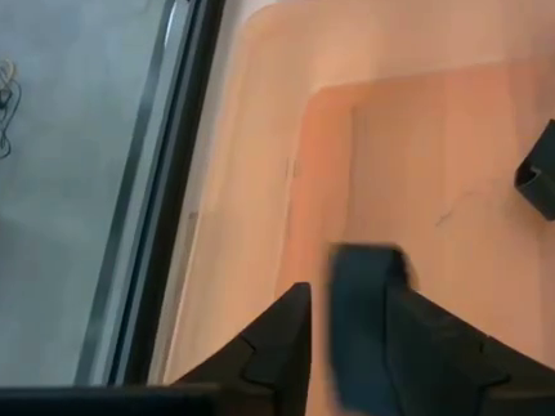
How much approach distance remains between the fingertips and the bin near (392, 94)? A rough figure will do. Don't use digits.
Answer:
One hundred seventy millimetres
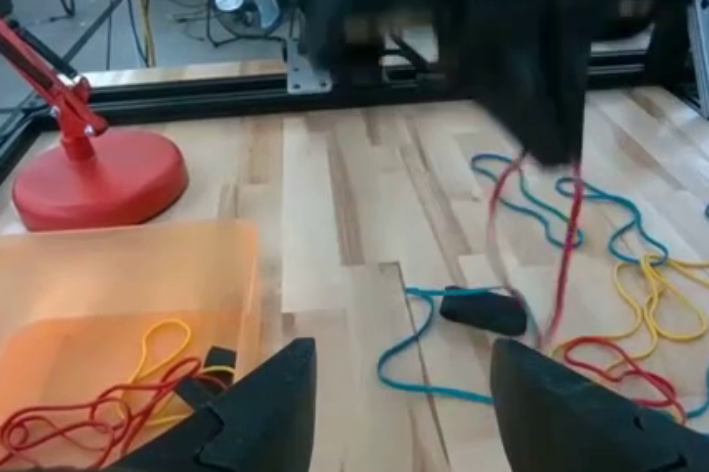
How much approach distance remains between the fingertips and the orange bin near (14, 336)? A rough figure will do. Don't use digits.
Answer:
Two hundred twenty millimetres
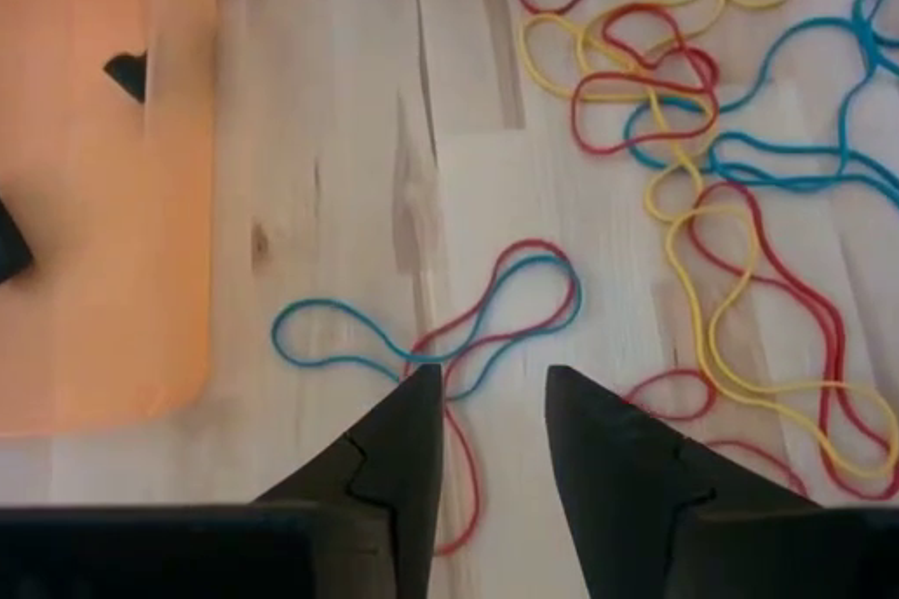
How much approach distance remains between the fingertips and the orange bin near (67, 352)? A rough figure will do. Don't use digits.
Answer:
One hundred twenty-three millimetres
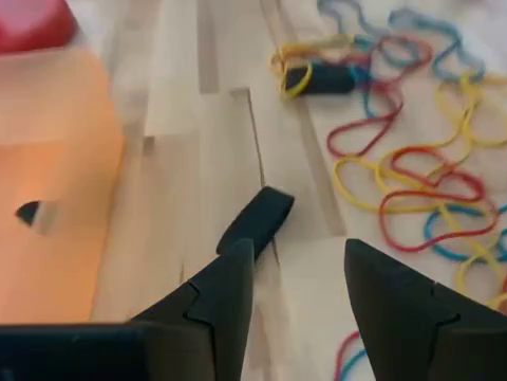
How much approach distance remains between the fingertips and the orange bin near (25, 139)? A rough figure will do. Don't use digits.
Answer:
One hundred sixty-eight millimetres
